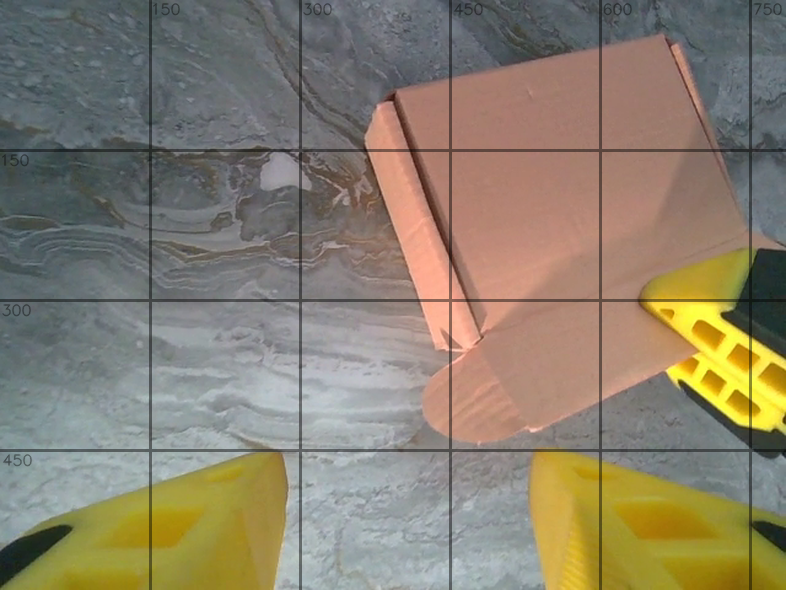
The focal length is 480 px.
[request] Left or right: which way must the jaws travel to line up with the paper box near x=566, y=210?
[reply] right
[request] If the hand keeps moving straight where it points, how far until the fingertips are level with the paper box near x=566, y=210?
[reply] ~125 mm
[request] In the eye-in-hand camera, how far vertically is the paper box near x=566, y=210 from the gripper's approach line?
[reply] up: 19 mm
